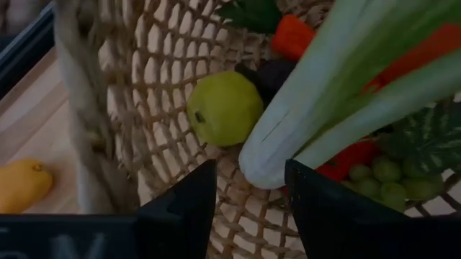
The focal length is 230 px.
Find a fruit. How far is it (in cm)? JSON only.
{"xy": [26, 180], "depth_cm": 25.1}
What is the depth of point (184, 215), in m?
0.06
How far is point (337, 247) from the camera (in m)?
0.07
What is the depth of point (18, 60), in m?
0.28
